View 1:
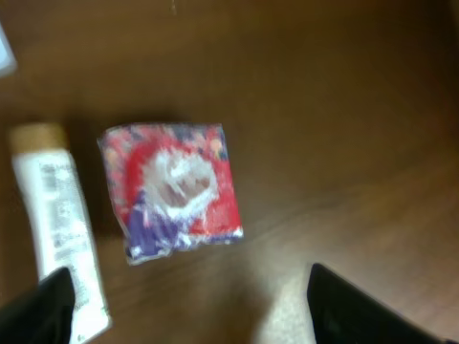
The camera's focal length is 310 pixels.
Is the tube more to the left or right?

Left

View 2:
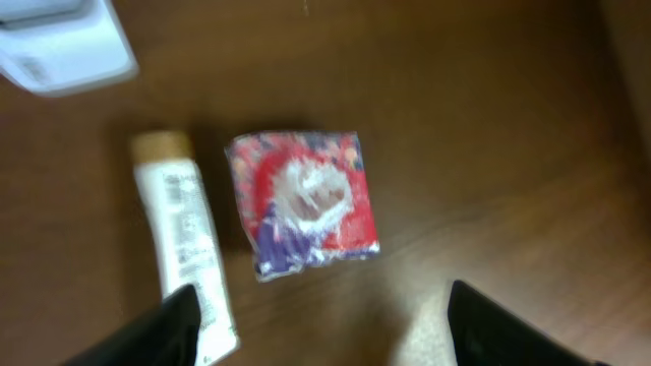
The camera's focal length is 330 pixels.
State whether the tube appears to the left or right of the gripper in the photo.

Left

